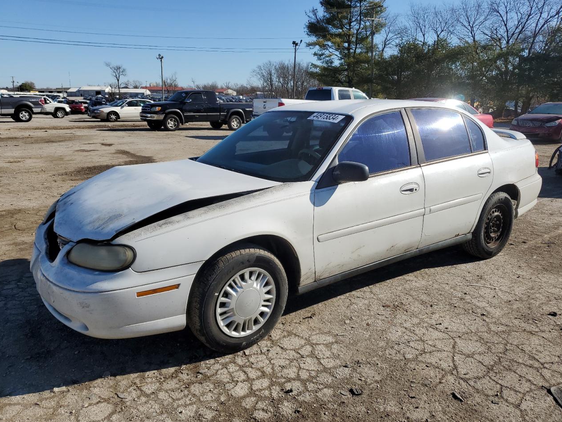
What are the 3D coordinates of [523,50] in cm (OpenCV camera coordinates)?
(1951, -1291, 3536)

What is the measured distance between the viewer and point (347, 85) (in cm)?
4224

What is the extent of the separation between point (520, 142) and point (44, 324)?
16.2ft

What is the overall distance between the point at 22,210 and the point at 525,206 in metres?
6.52

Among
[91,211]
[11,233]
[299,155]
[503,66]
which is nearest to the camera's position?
[91,211]

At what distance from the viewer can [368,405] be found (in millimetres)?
2464

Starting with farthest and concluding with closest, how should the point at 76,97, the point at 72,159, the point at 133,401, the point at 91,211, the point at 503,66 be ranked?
the point at 76,97 > the point at 503,66 > the point at 72,159 > the point at 91,211 > the point at 133,401

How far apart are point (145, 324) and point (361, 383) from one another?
4.39 ft

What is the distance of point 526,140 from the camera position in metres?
5.08

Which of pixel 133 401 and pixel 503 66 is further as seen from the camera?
pixel 503 66

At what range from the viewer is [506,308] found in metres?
3.62

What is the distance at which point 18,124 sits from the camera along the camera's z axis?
23564mm

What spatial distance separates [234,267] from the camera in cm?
275

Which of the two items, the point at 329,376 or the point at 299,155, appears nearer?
the point at 329,376

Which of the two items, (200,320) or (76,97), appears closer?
(200,320)

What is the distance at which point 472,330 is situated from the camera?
3.27m

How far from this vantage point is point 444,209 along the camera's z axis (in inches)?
154

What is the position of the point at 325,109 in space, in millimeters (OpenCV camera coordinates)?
(389, -888, 3826)

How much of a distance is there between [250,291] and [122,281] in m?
0.81

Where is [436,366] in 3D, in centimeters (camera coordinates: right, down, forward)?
(100, 100, 282)

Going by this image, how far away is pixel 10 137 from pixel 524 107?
37.9 m

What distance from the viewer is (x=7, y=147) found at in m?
13.4

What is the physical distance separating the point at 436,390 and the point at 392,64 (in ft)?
121
